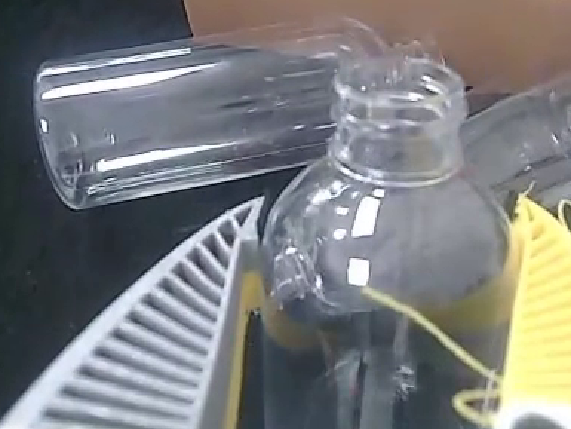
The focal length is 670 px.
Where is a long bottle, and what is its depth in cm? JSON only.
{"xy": [193, 112], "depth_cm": 18.2}
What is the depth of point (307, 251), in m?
0.11
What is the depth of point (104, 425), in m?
0.08
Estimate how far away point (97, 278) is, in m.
0.20
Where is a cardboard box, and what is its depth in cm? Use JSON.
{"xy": [429, 0], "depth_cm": 19.4}
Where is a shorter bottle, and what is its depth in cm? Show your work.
Position in the image: (548, 126)
Edge pixels: (528, 89), (570, 198)
Apparent span = √((570 - 528)² + (198 - 89)²) = 117 px
Real span ≈ 3.4 cm
Depth = focal length × real span / apparent span = 670 × 3.4 / 117 = 19.5 cm
